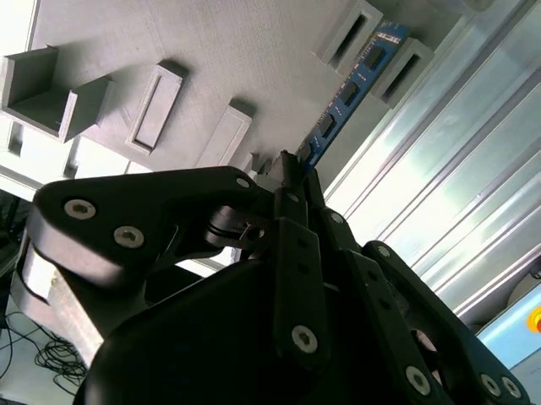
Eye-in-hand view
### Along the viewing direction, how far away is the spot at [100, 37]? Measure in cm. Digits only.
19.4

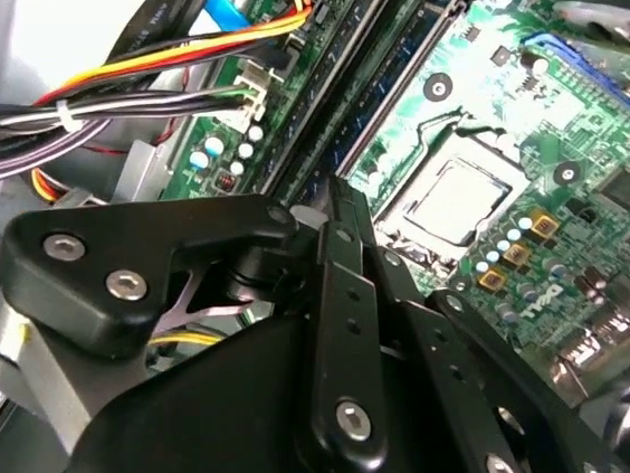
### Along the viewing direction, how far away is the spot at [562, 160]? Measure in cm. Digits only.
19.9

